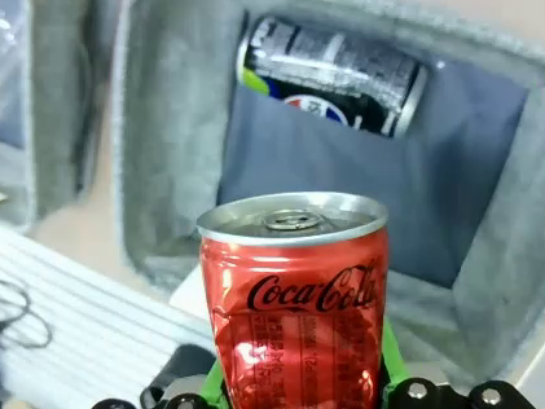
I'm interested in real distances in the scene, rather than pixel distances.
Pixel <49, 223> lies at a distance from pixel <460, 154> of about 397 millimetres.
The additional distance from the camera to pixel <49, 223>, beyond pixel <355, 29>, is 158 millimetres.
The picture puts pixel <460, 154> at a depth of 314 millimetres.
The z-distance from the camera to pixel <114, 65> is 375 millimetres.
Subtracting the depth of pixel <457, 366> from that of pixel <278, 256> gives -198 millimetres.
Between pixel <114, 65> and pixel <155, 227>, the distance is 142 millimetres.
